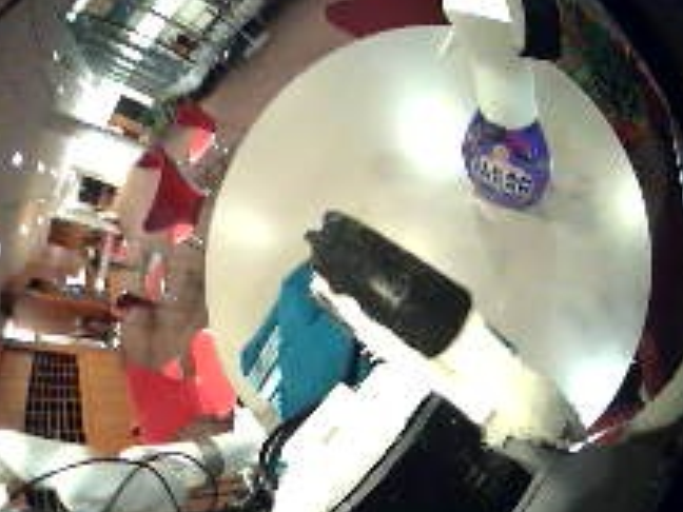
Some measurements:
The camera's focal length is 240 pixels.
Along the optical axis, what's the offset from the spot at column 276, row 172 to the spot at column 172, row 203? In inches, please.
27.3 inches.
Along the optical axis, what's the offset from the spot at column 387, row 115 to the spot at column 172, row 289? In inches, please.
73.2 inches.
Along the optical axis, what's the offset from the spot at column 298, row 365 to the spot at column 150, row 415? In inches, please.
18.7 inches.
The spot at column 276, row 172 to the spot at column 387, row 115, how far? In inches, please.
11.3 inches.
What's the range from the camera to the spot at column 295, row 352? In inches, please.
9.2 inches.
